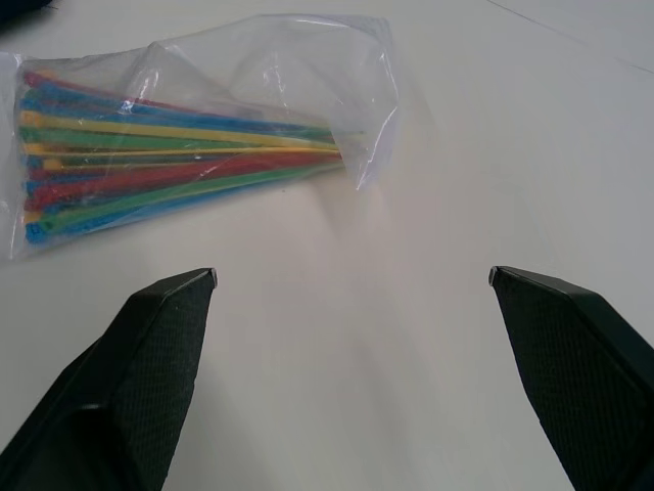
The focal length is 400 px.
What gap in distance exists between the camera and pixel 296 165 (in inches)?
8.00

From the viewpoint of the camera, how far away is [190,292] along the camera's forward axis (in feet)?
0.281

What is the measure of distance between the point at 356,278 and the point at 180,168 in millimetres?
96

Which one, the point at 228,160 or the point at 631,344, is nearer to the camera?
the point at 631,344

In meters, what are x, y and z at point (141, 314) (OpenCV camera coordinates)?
(-0.031, 0.012, 0.068)

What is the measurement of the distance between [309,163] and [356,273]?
0.061m

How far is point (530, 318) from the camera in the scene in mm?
84

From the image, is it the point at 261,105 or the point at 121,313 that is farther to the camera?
the point at 261,105

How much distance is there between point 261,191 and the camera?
0.201 metres

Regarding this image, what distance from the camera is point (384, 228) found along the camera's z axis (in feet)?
0.685

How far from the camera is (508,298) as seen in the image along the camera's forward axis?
94mm

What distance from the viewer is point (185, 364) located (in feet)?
0.267

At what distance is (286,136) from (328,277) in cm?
7.5

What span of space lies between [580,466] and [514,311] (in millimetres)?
33

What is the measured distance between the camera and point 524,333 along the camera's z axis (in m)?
0.087

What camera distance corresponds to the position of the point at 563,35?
0.333 m

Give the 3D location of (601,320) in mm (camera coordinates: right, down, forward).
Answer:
(47, 13, 67)

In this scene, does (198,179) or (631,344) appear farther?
(198,179)

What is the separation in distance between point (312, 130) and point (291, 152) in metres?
0.019

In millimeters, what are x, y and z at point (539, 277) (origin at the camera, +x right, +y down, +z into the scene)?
(47, 7, 87)

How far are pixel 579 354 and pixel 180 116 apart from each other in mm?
182
